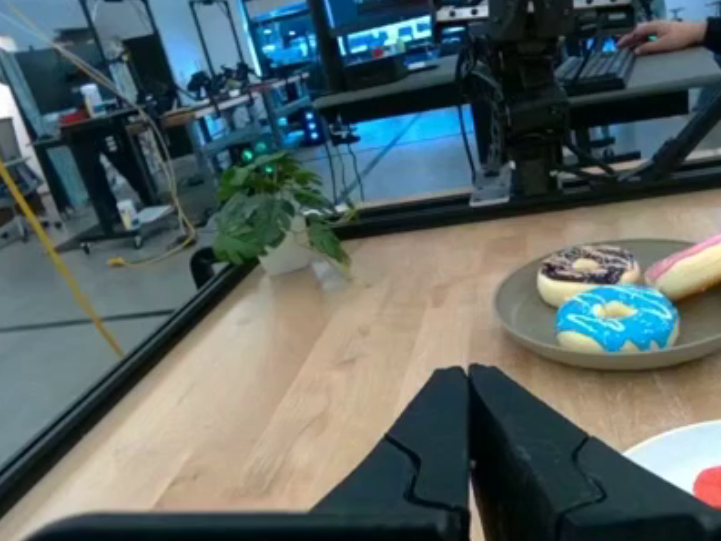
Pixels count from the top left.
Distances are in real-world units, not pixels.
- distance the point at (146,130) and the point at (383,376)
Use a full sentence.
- Measured point to point, the point at (146,130) and the point at (383,376) are 4.6m apart.
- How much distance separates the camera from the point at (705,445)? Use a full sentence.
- Looking through the camera, the point at (705,445) is about 0.3m away.
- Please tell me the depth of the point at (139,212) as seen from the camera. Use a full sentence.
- Seen from the camera, the point at (139,212) lies at a depth of 4.6m.
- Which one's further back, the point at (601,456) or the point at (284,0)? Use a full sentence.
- Measured from the camera, the farther of the point at (601,456) and the point at (284,0) is the point at (284,0).
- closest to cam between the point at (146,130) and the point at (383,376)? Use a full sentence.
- Depth-wise, of the point at (146,130) and the point at (383,376), the nearer is the point at (383,376).
